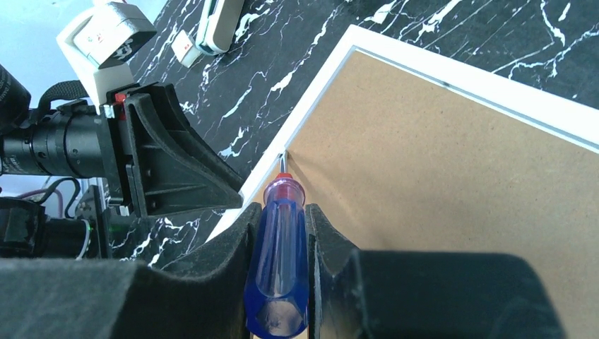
What's the camera's distance to point (457, 111)?
A: 13.2 cm
B: 9.1 cm
C: 19.3 cm
D: 6.2 cm
Answer: C
What is the distance between point (177, 145) and point (27, 201), measured point to point?
A: 47.1 cm
B: 31.8 cm
C: 21.4 cm
D: 69.8 cm
Answer: B
what is distance of point (95, 188) to the camera
A: 73.0 cm
B: 51.7 cm
C: 36.6 cm
D: 103.2 cm
Answer: B
From the camera's point of view, how much farther is point (27, 201) than point (369, 15)?
A: 14.1 cm
B: 7.0 cm
C: 3.5 cm
Answer: A
closer to camera: point (177, 145) or point (503, 246)?
A: point (503, 246)
B: point (177, 145)
Answer: A
How much distance separates the camera from point (483, 299)?
Answer: 3.1 cm
how far point (503, 246) from point (457, 111)
A: 8.5 cm
B: 12.8 cm
C: 5.6 cm
D: 3.7 cm
Answer: A
distance point (369, 15) and point (95, 188)
A: 10.9 cm
B: 23.5 cm
C: 109.4 cm
D: 50.7 cm
Answer: D
